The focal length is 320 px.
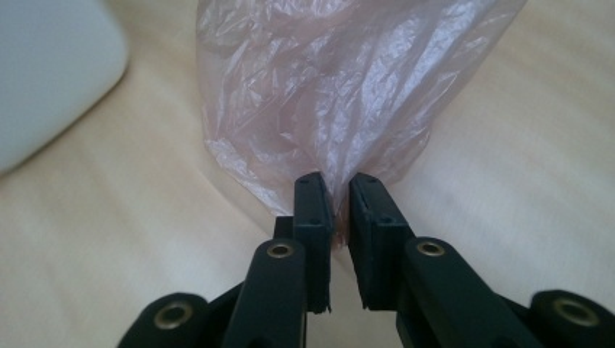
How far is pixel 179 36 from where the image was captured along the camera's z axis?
0.171 meters

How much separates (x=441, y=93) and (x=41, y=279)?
0.601 ft

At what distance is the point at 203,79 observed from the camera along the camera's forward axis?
150 millimetres

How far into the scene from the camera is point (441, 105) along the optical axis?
124 millimetres

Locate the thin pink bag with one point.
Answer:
(341, 87)

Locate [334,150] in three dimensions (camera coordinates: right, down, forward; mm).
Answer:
(10, -8, 111)

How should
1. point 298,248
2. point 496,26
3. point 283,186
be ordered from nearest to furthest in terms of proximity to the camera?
point 298,248, point 283,186, point 496,26

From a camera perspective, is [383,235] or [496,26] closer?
[383,235]

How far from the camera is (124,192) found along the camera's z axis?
0.144m

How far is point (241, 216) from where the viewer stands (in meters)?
0.135

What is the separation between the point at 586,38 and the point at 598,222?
91 mm

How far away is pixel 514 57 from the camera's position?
0.151m

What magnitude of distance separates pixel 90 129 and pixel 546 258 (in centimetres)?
21.0

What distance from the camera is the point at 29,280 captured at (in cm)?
13.4

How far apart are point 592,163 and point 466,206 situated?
0.187ft

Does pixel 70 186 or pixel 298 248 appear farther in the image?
pixel 70 186

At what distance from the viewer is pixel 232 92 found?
0.141 meters

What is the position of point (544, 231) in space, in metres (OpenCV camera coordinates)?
(0.094, 0.023, 0.124)
